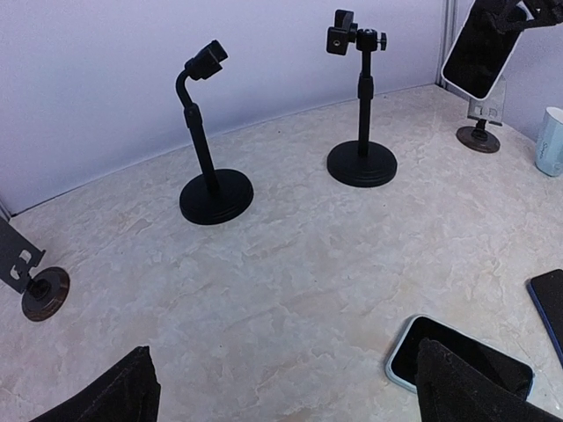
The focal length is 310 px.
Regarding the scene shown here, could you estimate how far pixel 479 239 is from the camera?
1.145ft

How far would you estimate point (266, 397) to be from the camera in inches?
9.73

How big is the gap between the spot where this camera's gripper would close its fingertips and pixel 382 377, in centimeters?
20.6

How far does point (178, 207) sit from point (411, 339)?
36.5cm

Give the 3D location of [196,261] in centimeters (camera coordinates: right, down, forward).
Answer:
(-10.7, 6.2, 37.4)

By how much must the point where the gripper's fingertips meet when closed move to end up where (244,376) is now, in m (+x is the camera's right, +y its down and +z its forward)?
(-0.037, 0.105, 0.170)

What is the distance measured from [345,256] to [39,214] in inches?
22.77

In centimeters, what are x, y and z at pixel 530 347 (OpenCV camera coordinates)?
(26.3, 14.4, 23.3)

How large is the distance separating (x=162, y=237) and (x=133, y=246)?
0.150 feet

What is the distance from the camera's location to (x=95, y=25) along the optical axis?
1.322 ft

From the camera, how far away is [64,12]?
36.1 centimetres

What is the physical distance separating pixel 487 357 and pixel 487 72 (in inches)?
13.14

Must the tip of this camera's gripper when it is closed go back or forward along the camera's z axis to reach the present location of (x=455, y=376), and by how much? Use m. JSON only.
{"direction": "back", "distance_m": 0.026}

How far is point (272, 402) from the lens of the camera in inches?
9.59

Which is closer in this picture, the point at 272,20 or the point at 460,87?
the point at 460,87

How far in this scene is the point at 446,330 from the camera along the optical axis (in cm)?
26.1

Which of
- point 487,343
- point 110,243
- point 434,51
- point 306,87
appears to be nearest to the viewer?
point 487,343

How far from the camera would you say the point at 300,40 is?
57.6cm

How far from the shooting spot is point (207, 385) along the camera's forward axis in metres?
0.259

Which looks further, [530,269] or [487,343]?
[530,269]

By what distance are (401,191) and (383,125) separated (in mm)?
205

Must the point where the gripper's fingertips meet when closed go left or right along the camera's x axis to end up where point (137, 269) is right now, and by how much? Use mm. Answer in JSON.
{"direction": "left", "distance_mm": 191}

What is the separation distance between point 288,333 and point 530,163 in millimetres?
536

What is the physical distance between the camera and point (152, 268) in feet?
1.218

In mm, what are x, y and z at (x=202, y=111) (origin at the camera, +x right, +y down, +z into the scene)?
(-162, -203, 595)

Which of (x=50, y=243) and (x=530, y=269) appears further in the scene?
(x=50, y=243)

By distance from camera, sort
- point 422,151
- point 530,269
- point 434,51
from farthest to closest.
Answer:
point 434,51
point 422,151
point 530,269
